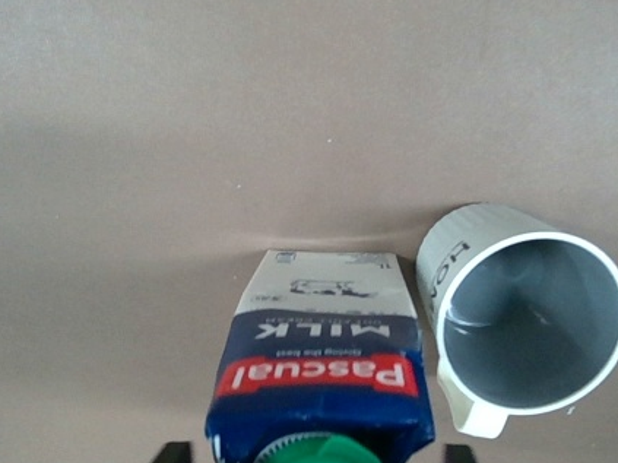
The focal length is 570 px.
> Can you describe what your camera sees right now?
I see a blue and white carton with a red label and a green cap, next to a white mug with a grey inside. Both are on a plain brownish surface. The dark tips of my gripper show at the bottom edge of the view.
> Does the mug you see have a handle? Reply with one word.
Yes
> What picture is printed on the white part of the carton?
A cow is printed on the white part of the carton.
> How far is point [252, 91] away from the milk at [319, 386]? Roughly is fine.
8 inches.
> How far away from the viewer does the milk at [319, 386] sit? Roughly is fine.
6 inches.
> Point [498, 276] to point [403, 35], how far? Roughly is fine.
5 inches.
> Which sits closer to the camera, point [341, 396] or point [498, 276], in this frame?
Point [341, 396].
